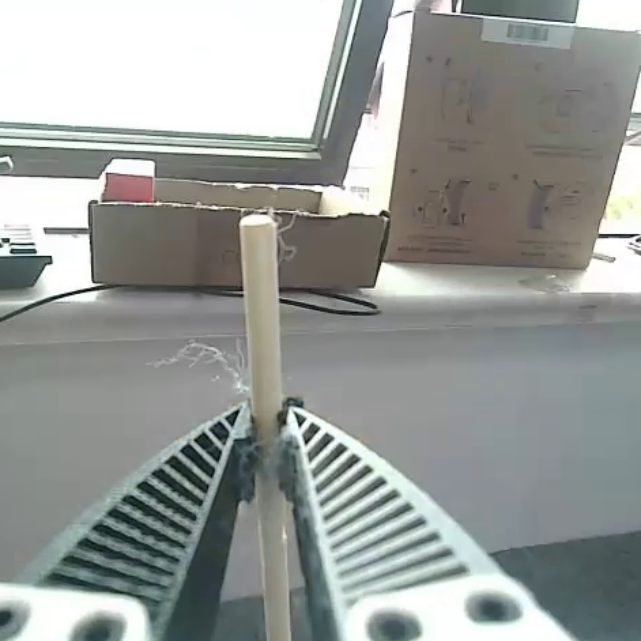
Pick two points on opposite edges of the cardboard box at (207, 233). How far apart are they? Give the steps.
Physical size: about 18.1 cm
Edges: (90, 232), (385, 235)
Size in pixels = sqrt((385 - 90)^2 + (235 - 232)^2) = 295 px
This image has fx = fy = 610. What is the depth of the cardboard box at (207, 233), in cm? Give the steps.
Depth = focal length * physical size / size in pixels = 610 * 18.1 / 295 = 37.4 cm
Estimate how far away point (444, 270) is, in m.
0.489
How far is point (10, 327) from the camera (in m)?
0.377
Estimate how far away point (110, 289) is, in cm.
39.4
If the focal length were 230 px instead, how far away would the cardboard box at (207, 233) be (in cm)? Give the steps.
Depth = focal length * physical size / size in pixels = 230 * 18.1 / 295 = 14.1 cm
